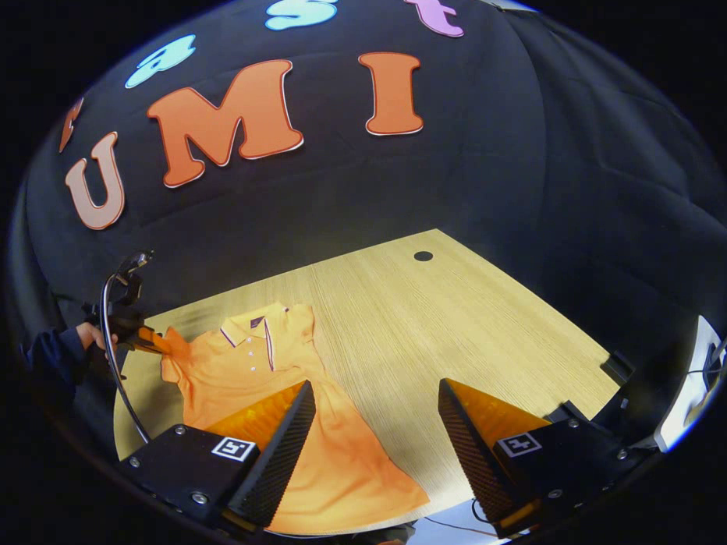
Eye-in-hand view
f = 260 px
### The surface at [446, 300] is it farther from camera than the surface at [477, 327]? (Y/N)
Y

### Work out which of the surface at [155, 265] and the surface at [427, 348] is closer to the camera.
The surface at [427, 348]

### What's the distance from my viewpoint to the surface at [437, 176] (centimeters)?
65.0 cm

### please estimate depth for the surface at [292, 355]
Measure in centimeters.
41.2 cm

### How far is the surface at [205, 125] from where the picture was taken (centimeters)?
37.0 cm

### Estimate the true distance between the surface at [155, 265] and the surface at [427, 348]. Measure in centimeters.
74.9 cm

